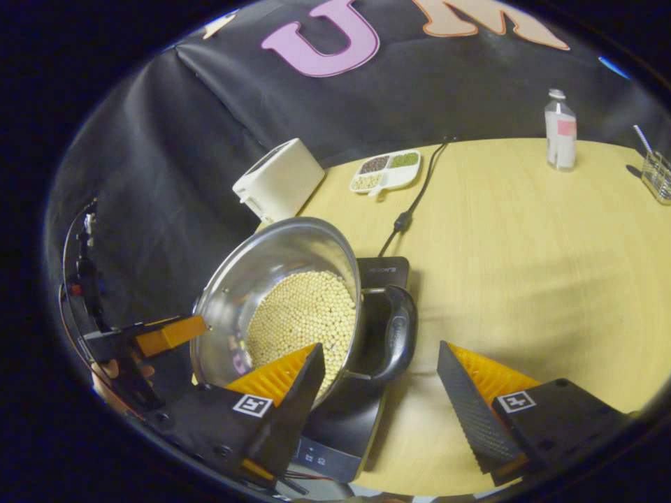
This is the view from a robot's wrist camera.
If I'm looking through this camera, how far away is the point at <400, 423>?
1. 34.8 cm 2. 24.4 cm 3. 12.0 cm 4. 17.1 cm
=> 4
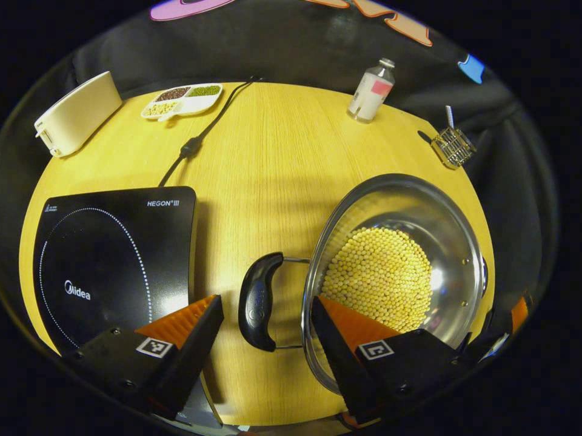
If I'm looking through this camera, how far away is the point at <404, 134>?
1. 109.1 cm 2. 63.8 cm 3. 37.3 cm
=> 3
